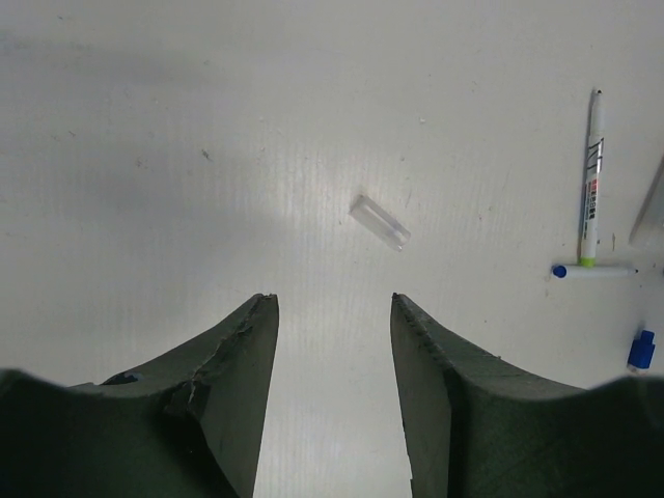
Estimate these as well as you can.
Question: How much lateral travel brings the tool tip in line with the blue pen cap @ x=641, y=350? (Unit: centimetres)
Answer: right 27

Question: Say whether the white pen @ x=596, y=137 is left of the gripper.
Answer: no

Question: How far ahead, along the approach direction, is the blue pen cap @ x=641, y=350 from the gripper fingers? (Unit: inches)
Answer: 3

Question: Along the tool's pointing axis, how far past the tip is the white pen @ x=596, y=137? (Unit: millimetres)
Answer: 175

